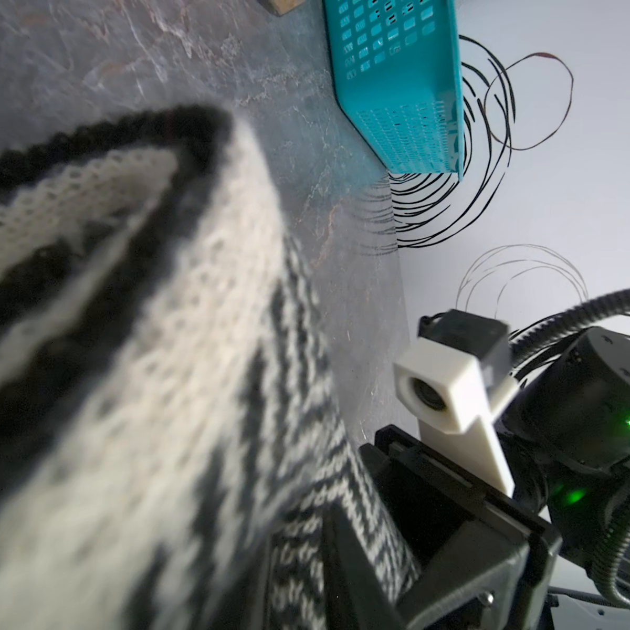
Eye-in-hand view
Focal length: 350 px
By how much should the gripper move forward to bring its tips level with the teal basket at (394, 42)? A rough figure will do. 0.28 m
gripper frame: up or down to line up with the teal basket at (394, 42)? up
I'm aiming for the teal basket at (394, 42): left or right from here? right
